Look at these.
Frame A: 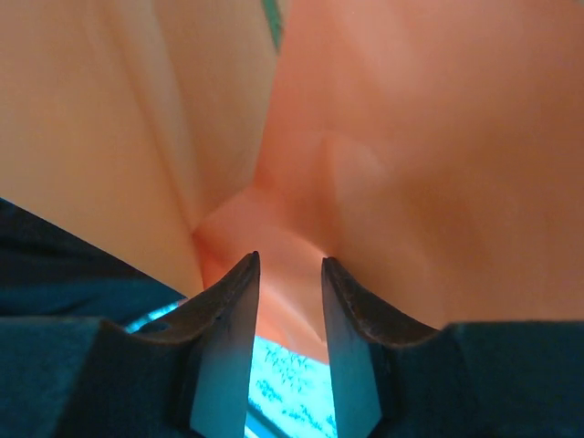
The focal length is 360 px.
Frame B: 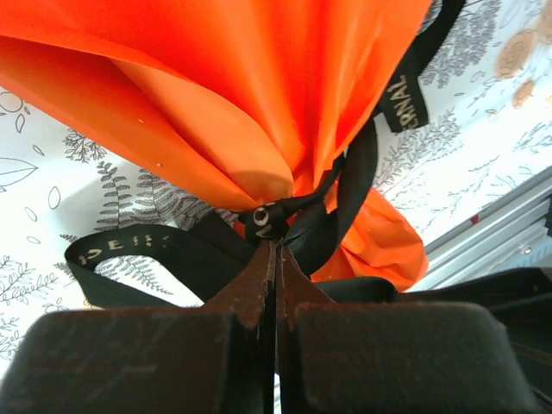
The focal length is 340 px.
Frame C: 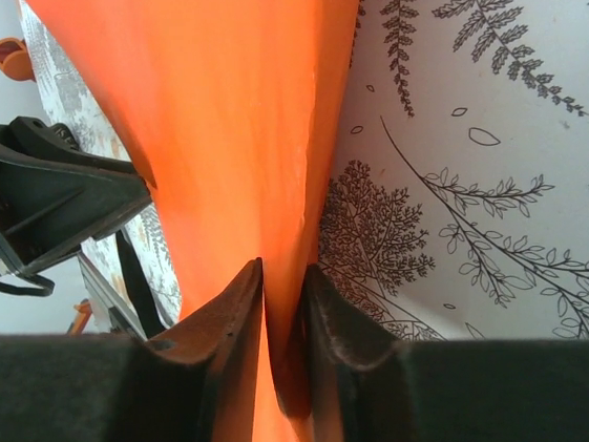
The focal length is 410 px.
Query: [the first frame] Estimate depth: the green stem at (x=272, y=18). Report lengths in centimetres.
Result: 13.8 centimeters
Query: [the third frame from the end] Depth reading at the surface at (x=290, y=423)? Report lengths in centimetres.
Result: 23.4 centimeters
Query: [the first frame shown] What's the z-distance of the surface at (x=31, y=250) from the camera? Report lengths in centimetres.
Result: 12.9 centimeters
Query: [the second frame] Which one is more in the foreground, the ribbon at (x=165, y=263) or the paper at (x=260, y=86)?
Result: the paper
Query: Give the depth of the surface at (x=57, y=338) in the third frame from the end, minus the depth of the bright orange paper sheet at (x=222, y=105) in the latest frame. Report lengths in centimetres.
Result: -15.5 centimeters
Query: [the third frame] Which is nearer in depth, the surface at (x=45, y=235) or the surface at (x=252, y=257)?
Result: the surface at (x=252, y=257)
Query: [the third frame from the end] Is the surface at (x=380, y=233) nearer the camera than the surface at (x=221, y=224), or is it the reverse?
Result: the surface at (x=380, y=233)
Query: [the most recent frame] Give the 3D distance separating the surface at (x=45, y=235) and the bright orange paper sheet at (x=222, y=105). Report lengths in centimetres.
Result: 13.4 centimeters
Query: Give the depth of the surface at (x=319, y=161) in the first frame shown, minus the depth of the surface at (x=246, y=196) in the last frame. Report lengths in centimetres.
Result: -5.3 centimeters
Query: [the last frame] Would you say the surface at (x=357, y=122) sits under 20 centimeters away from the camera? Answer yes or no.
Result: yes
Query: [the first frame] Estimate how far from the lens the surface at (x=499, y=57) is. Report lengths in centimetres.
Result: 10.2 centimeters
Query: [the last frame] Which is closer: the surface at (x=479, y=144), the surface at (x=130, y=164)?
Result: the surface at (x=479, y=144)
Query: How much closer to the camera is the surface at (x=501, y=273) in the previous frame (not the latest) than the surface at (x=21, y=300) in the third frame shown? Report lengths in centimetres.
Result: 53.1 centimeters
